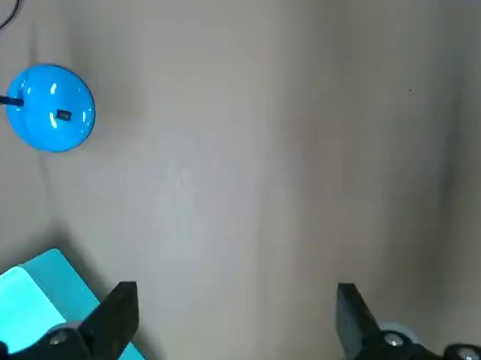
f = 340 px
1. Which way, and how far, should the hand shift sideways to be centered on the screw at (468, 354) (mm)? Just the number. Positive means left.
-65
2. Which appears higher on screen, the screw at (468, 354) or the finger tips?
the finger tips
